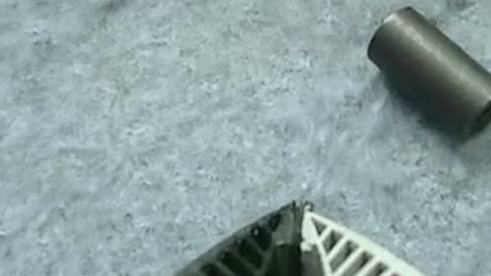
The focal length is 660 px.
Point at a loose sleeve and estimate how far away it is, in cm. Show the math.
Location: (439, 70)
Opposite edges: (377, 28), (489, 123)
Span in the image = √((489 − 377)² + (123 − 28)²) = 147 px
Real span ≈ 3.7 cm
Distance from the camera = focal length × real span ÷ span in the image = 660 × 3.7 ÷ 147 = 16.6 cm
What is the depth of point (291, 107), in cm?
18.2
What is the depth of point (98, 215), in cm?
18.2
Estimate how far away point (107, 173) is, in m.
0.185
